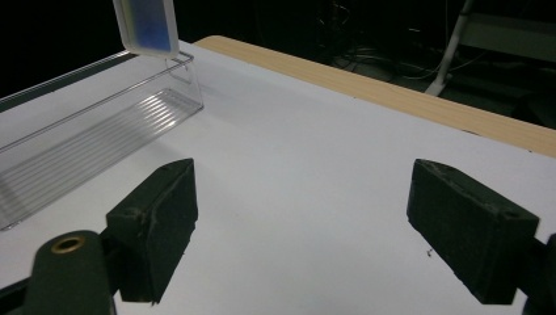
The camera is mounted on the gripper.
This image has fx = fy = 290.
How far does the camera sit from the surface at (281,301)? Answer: It's 20.6 cm away.
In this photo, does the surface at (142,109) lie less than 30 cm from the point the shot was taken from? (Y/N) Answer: N
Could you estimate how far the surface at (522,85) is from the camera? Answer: 149.3 cm.
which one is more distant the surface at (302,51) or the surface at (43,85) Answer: The surface at (302,51) is further away.
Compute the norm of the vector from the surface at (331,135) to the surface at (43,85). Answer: Straight line: 33.2 cm.
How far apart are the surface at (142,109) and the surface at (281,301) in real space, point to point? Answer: That's roughly 32.1 cm.
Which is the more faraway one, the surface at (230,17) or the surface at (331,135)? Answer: The surface at (230,17), I'd say.
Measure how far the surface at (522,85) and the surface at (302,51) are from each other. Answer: Roughly 117.9 cm in a straight line.
